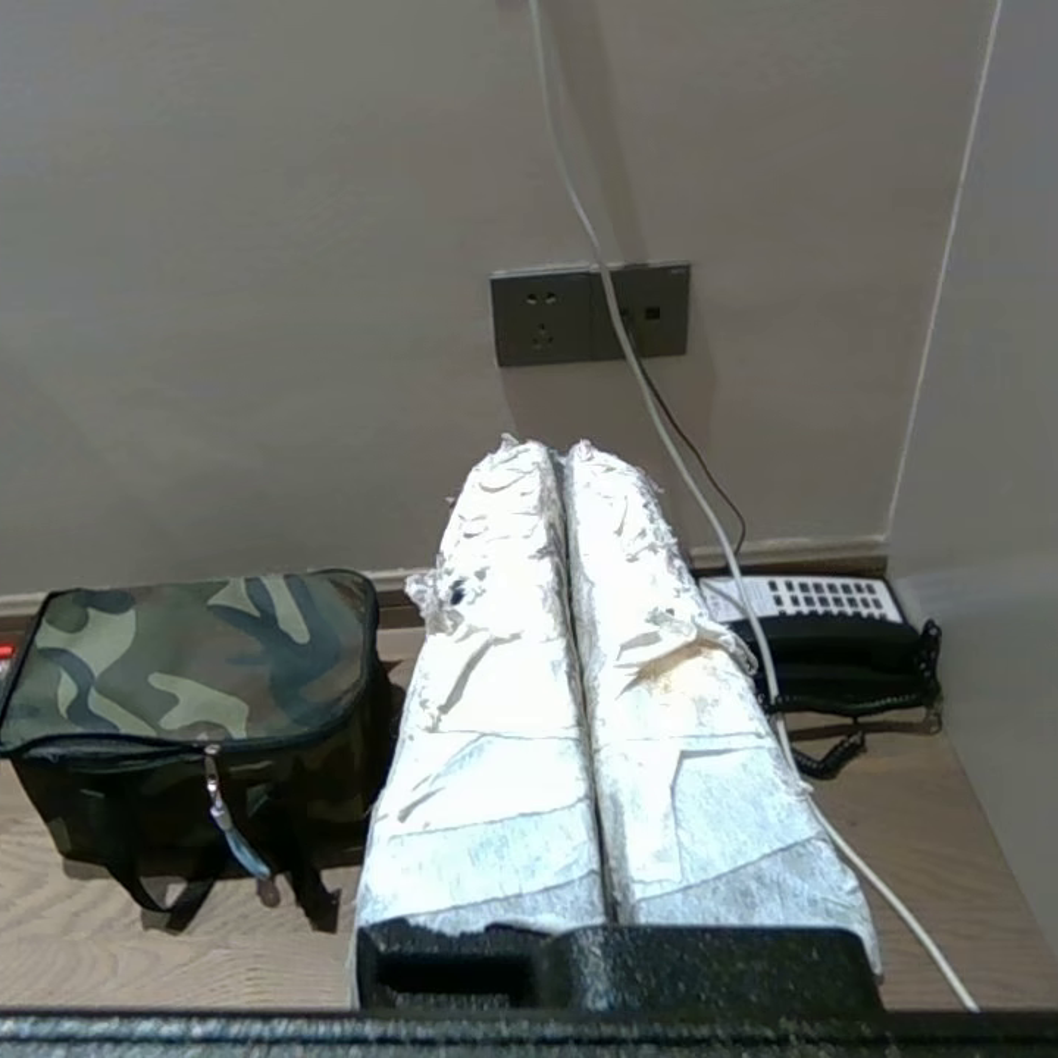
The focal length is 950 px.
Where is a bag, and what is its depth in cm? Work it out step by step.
Pixel: (194, 717)
Edges: (182, 583), (205, 896)
Span in the image = sqrt((205 - 182)^2 + (896 - 583)^2) = 314 px
Actual span ≈ 27.9 cm
Depth = focal length * actual span / span in the image = 950 * 27.9 / 314 = 84.4 cm
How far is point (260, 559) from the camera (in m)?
1.023
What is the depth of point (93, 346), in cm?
86.5
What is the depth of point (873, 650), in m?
0.893
